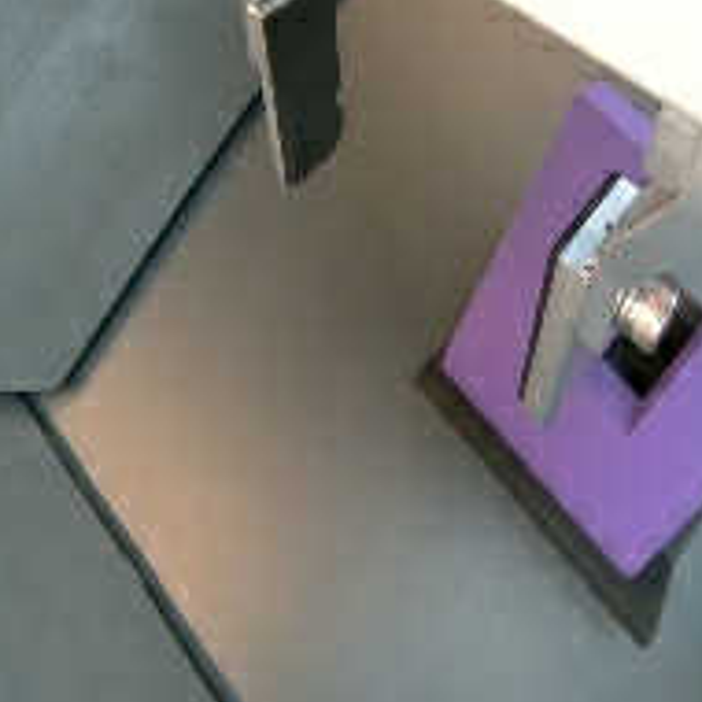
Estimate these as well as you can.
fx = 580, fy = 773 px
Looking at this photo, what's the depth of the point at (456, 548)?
0.263 metres
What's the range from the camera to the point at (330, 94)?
0.165 metres
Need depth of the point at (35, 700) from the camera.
0.249 metres
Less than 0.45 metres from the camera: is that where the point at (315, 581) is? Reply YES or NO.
YES
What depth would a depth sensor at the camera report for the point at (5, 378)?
0.306 metres
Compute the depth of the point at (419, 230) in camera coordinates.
0.289 metres
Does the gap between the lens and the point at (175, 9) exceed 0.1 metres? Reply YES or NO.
YES
